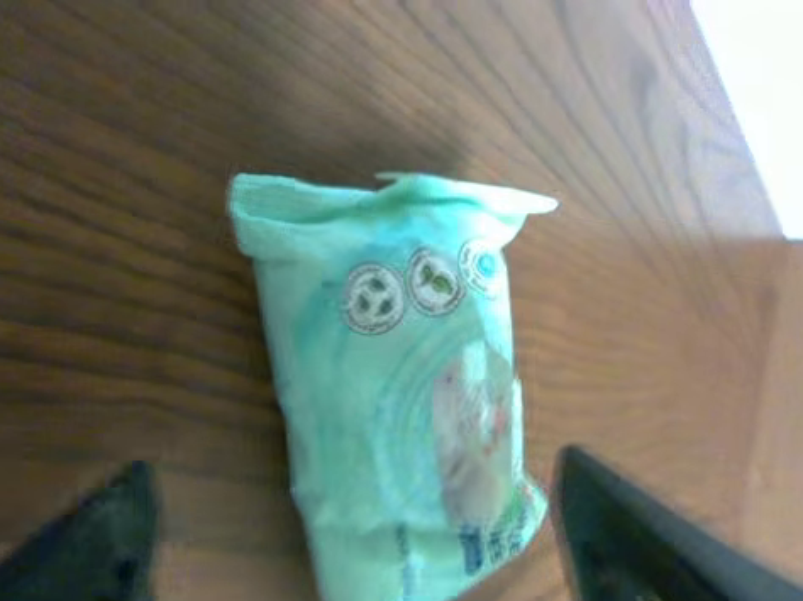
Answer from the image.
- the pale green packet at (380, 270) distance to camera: 11.1 cm
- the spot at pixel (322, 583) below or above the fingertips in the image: below
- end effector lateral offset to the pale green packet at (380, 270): right 0.7 cm
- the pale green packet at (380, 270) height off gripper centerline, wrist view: up 3.1 cm
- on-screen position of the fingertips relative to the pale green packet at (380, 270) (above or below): below
